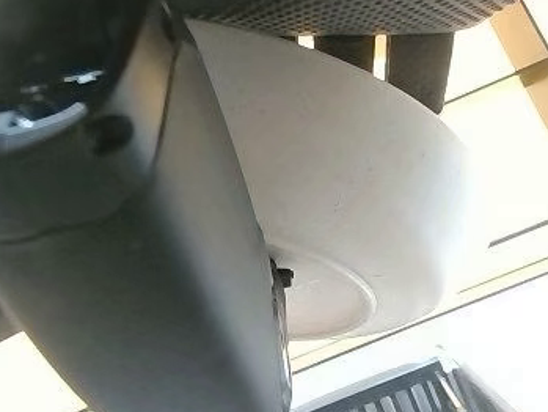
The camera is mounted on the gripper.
point (214, 44) further from lens than point (63, 118)
Reply YES or NO. YES
point (382, 247) further from lens than point (90, 307)
Reply YES or NO. YES
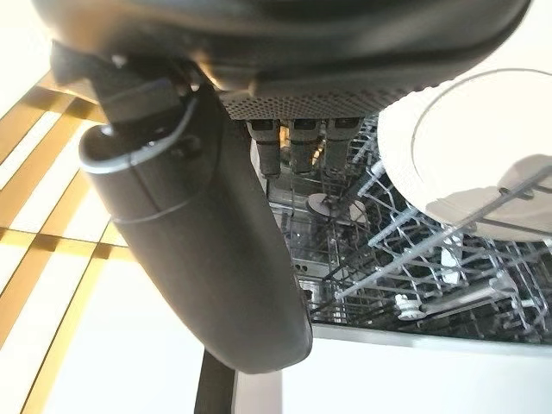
point (413, 286) further from lens than point (461, 85)
Reply YES or NO. YES
point (357, 112) further from lens than point (76, 24)
Reply YES or NO. YES
